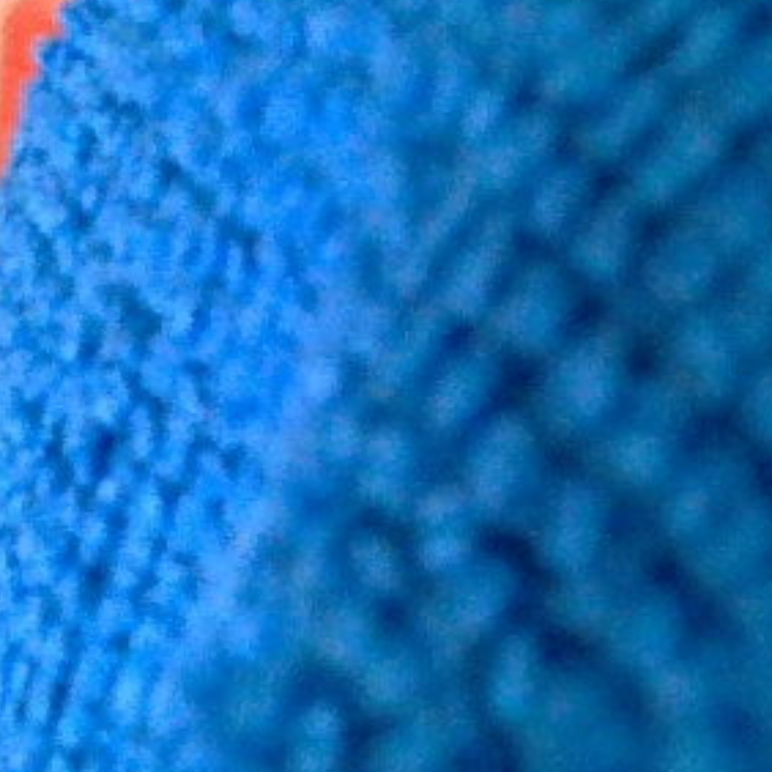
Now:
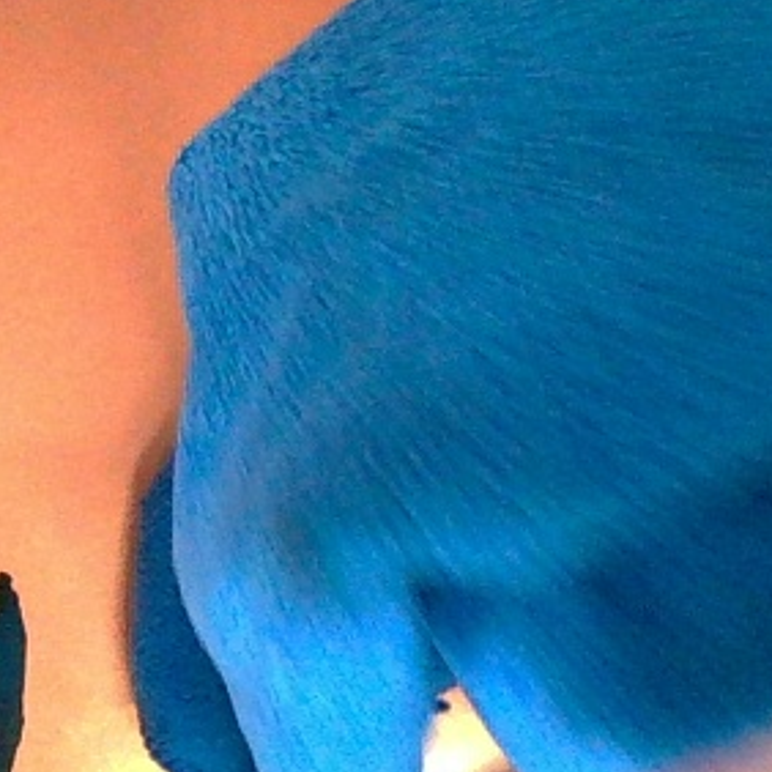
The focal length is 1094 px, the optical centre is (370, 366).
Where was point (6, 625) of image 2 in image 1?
on the gripper
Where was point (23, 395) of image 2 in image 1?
hidden
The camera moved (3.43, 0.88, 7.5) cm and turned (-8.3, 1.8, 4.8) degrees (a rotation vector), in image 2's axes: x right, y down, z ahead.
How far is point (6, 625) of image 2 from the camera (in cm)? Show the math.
Same point in image 1: it moves with the camera, so can't triangulate
Estimated depth ≈ 9.5 cm
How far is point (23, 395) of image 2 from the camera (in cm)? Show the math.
Same point in image 1: hidden, so can't triangulate
Estimated depth ≈ 27.3 cm
